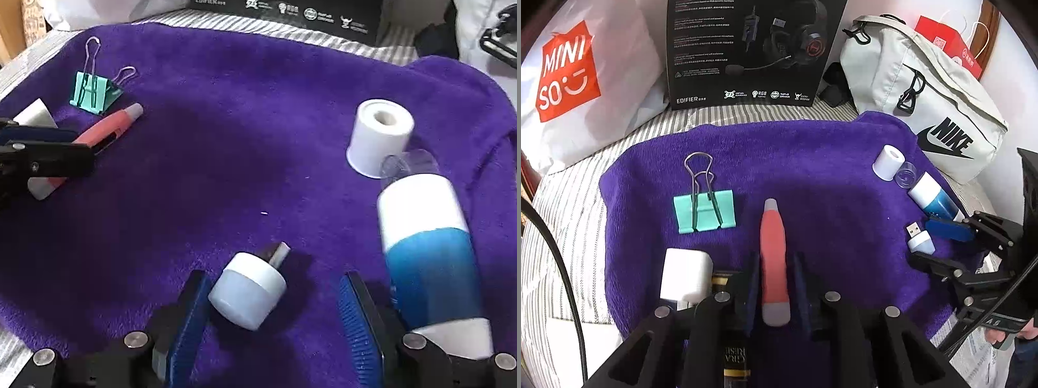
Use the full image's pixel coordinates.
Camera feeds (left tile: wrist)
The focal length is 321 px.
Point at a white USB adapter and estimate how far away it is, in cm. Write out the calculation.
Position in the image: (250, 294)
Edge pixels: (227, 264), (281, 297)
Span in pixels = √((281 − 227)² + (297 − 264)²) = 63 px
Actual span ≈ 2.3 cm
Depth = focal length × actual span ÷ span in pixels = 321 × 2.3 ÷ 63 = 11.7 cm
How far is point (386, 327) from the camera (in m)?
0.08
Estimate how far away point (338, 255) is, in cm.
13.8
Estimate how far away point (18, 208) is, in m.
0.15
